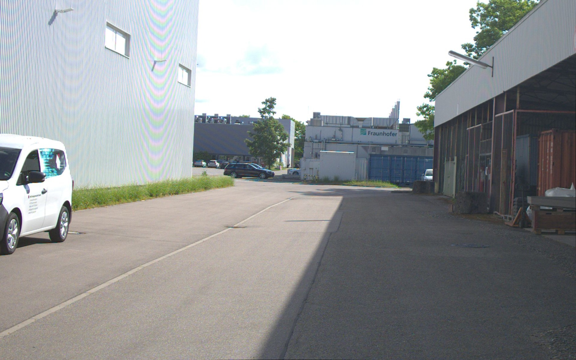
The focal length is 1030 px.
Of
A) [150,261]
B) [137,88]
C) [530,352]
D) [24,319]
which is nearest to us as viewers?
[530,352]

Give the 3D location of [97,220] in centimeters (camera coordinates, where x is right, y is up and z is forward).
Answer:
(-442, -102, 2407)

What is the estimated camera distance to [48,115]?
31.8 m

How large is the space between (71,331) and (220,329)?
4.47 feet

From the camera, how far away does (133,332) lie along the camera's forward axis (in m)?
9.41

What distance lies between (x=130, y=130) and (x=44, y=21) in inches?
480

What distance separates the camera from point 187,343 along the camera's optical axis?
29.1ft

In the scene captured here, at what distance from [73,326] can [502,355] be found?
4027 mm

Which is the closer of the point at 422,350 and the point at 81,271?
the point at 422,350

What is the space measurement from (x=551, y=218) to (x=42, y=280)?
46.3 feet

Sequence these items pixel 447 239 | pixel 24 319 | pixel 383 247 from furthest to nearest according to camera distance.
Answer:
pixel 447 239 > pixel 383 247 > pixel 24 319

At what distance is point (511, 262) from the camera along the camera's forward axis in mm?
16590

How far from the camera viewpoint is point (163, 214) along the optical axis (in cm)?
2835

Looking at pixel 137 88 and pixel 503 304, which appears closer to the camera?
pixel 503 304

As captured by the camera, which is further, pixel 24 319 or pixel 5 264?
pixel 5 264

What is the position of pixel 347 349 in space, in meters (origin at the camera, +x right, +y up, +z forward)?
(0.52, -1.45, 8.67)

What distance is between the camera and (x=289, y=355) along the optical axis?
8.34 meters

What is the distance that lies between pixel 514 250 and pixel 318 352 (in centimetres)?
1136

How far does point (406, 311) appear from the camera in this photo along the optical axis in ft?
36.0

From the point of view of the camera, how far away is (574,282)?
1391 centimetres

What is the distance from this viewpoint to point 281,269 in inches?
590

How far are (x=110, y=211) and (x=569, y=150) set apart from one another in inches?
490

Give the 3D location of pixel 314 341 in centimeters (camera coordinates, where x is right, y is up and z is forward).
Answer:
(25, -143, 896)
